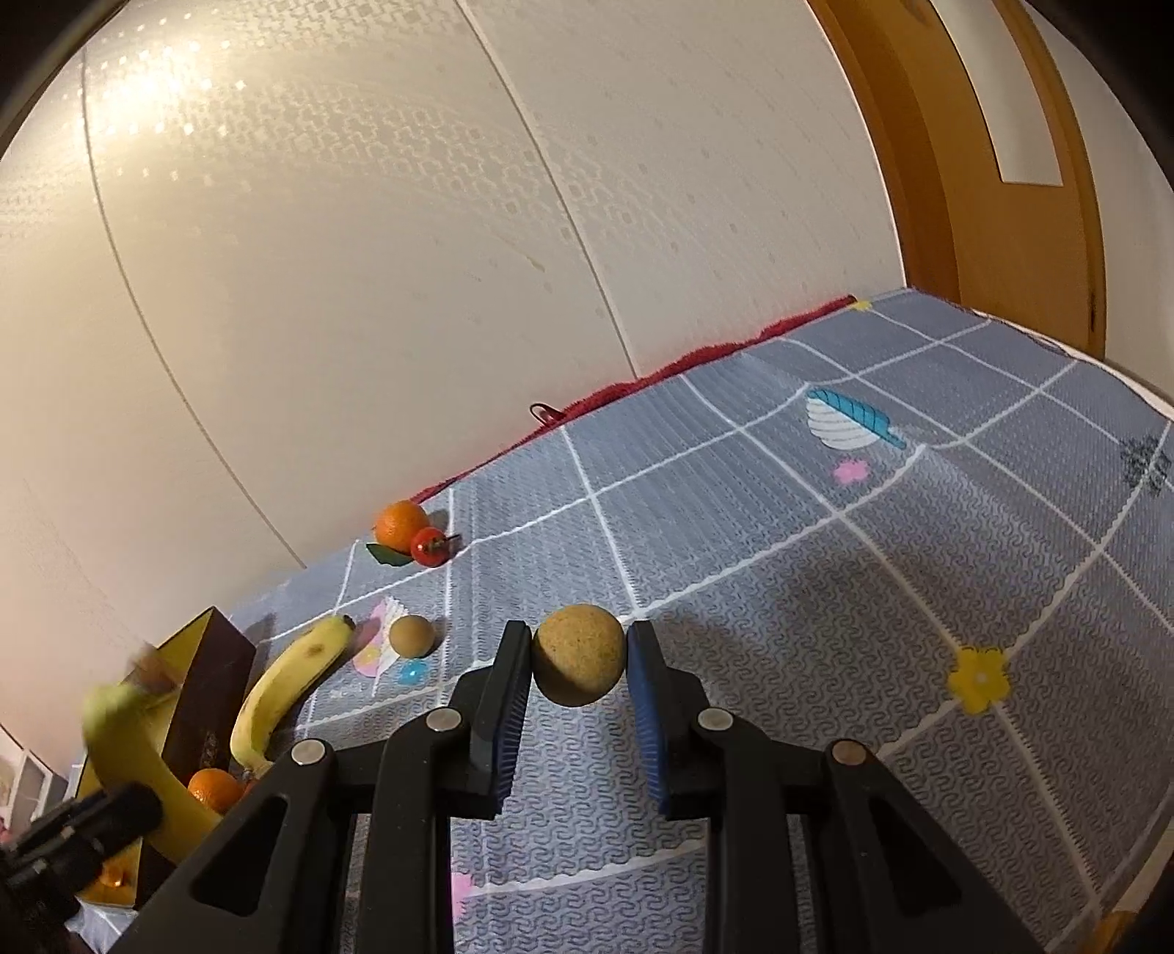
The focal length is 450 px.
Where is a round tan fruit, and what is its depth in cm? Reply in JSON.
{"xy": [580, 665], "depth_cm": 11.2}
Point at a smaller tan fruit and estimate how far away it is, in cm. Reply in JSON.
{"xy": [412, 635], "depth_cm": 22.5}
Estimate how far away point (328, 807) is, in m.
0.06
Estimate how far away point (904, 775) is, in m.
0.10
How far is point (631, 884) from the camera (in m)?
0.11
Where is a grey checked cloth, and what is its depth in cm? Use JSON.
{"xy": [808, 588], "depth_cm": 17.0}
